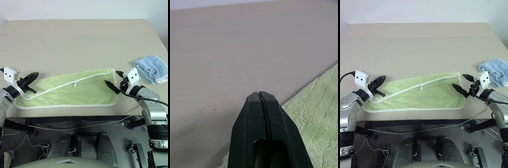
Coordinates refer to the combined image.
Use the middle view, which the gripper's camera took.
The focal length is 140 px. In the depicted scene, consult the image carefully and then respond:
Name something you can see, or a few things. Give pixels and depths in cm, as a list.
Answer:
- towel (330, 104): 16.5 cm

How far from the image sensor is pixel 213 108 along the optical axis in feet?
0.52

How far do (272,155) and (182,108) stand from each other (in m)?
0.13

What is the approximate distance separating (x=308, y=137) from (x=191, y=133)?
0.11 m

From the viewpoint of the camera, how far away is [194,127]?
13.8 centimetres

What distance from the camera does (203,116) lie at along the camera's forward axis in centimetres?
14.9

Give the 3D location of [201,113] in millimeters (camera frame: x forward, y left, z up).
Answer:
(152, 59, -33)

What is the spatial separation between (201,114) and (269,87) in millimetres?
94

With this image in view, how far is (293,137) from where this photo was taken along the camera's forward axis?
0.06 metres

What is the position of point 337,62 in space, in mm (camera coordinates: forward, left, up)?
(251, -147, 38)

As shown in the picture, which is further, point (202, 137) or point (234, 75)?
point (234, 75)

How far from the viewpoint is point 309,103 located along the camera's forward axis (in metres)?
0.16

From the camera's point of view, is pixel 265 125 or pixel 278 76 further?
pixel 278 76

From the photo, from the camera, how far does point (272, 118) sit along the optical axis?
0.07 m

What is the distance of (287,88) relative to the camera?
0.19 meters

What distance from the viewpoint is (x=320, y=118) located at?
149 mm

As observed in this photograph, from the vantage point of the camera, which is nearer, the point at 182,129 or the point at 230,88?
the point at 182,129

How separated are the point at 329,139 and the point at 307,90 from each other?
0.213 feet
